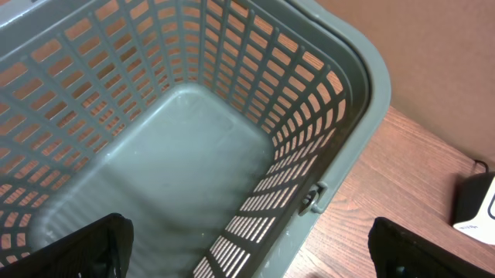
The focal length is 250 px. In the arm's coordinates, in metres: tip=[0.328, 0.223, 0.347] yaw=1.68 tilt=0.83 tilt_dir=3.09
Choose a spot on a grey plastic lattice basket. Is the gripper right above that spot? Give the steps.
Grey plastic lattice basket: pixel (193, 109)
Going straight down, the gripper lands at: (210, 233)
Offset right in the image ≈ -0.045 m
Offset up in the image ≈ 0.215 m
Image right, in the arm's axes = (cos(yaw), sin(yaw)) = (cos(1.68), sin(1.68)) = (-0.109, 0.994)
Image up, in the arm's axes = (-sin(yaw), cos(yaw)) = (-0.994, -0.109)
Move = offset right * image right + offset up * image up = -0.045 * (-0.109, 0.994) + 0.215 * (-0.994, -0.109) = (-0.209, -0.068) m
New position = tip + move = (0.328, 0.223) + (-0.209, -0.068) = (0.119, 0.155) m
Distance to move = sqrt((-0.209)^2 + (-0.068)^2) = 0.220 m
Lined up (within 0.02 m)? 0.220 >= 0.02, so no
